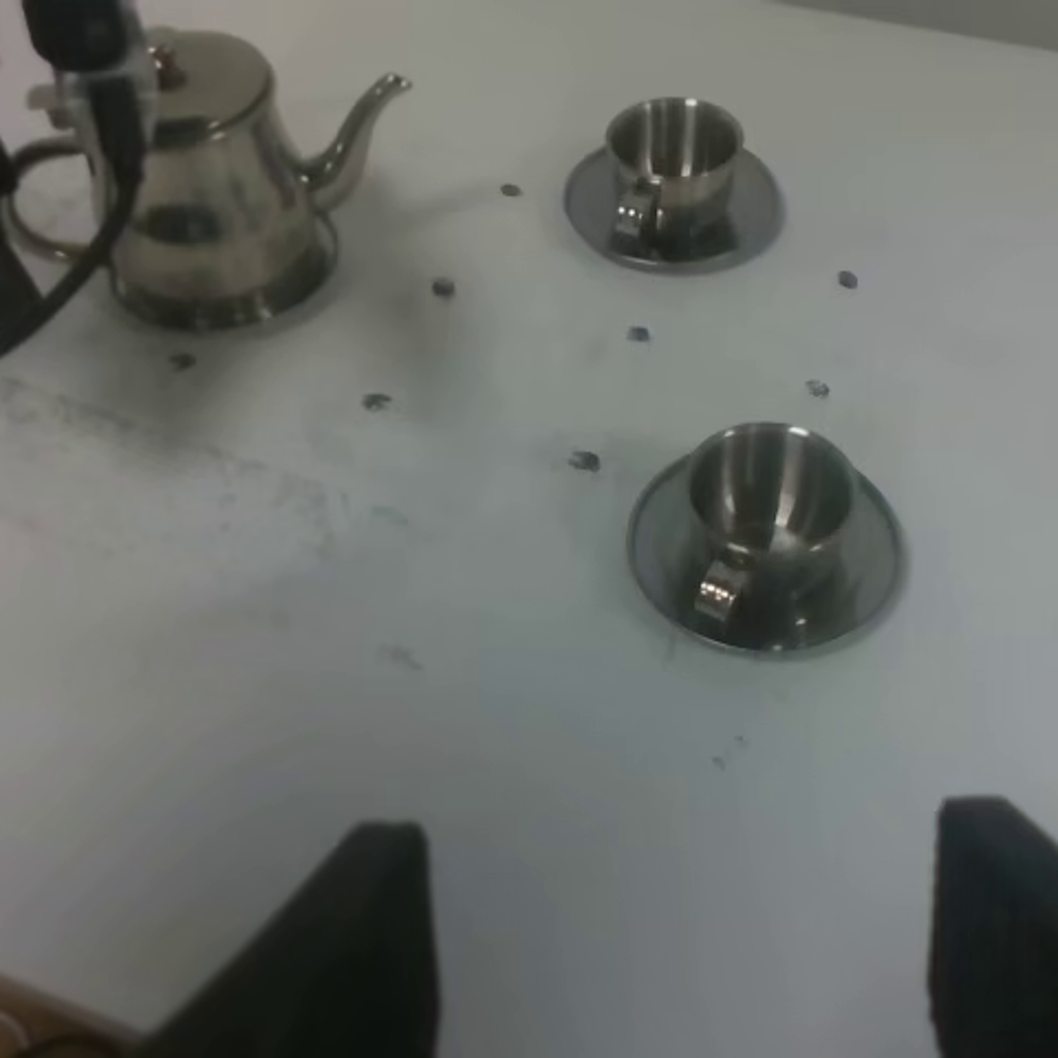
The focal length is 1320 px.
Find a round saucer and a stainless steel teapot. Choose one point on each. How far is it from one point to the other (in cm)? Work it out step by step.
Round saucer: pixel (591, 199), depth ≈ 59.1 cm
Stainless steel teapot: pixel (225, 243), depth ≈ 51.5 cm
Offset in the image plane ≈ 14.4 cm
Depth offset = 59.1 - 51.5 = 7.6 cm
Total distance = √(offset in the image plane² + depth offset²) = √(14.4² + 7.6²) = 16.3 cm
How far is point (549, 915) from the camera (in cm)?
38.0
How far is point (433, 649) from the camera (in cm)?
44.2
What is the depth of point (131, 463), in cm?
50.0
